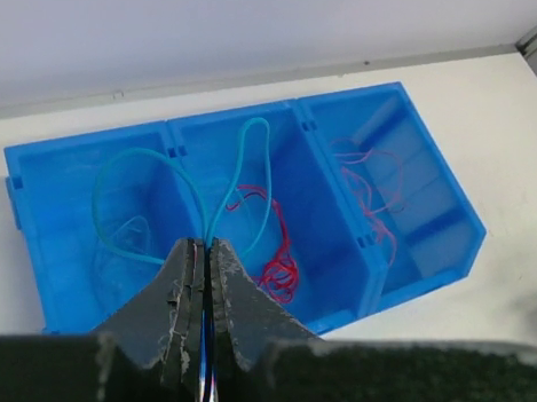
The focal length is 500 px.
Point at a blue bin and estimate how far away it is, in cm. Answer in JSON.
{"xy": [363, 120], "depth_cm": 63.7}
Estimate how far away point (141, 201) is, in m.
0.56
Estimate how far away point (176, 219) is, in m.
0.48
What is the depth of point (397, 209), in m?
0.63
